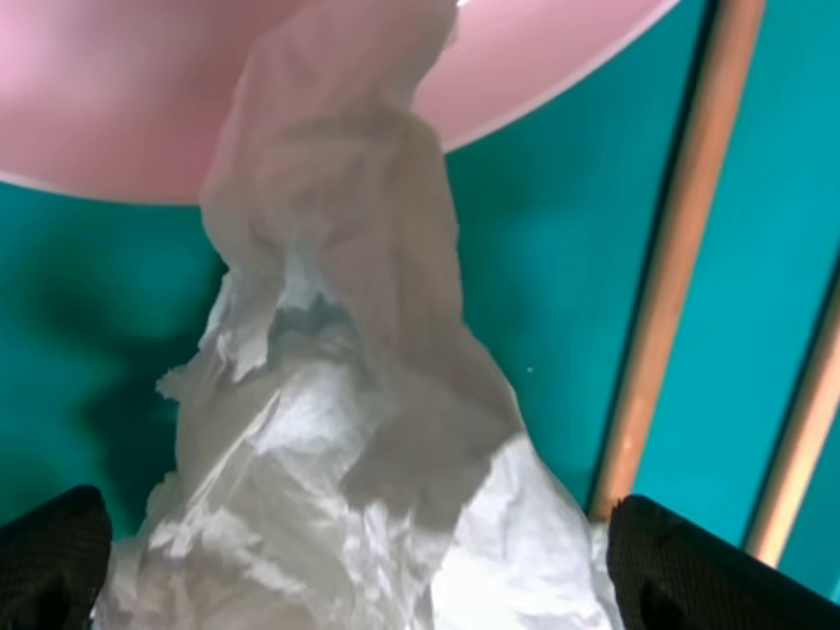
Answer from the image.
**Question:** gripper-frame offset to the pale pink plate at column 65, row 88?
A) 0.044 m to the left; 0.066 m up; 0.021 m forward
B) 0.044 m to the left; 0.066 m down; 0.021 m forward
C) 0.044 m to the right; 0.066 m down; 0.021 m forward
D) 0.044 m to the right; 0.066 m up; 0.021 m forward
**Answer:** A)

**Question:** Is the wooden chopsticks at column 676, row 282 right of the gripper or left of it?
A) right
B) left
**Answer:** A)

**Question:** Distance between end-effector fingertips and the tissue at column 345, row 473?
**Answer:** 0.010 m.

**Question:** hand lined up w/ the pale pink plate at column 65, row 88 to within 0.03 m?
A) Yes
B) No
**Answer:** B)

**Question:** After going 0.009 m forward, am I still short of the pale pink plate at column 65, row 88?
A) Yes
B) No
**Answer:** A)

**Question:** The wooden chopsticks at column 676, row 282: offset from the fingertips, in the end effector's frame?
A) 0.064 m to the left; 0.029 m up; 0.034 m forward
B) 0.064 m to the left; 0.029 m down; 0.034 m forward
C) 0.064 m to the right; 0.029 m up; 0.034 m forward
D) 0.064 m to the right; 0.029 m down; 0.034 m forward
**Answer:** C)

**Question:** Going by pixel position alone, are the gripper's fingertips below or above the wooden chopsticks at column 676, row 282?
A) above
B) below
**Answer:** B)

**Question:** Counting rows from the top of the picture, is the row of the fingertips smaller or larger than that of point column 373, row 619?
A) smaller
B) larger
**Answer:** A)

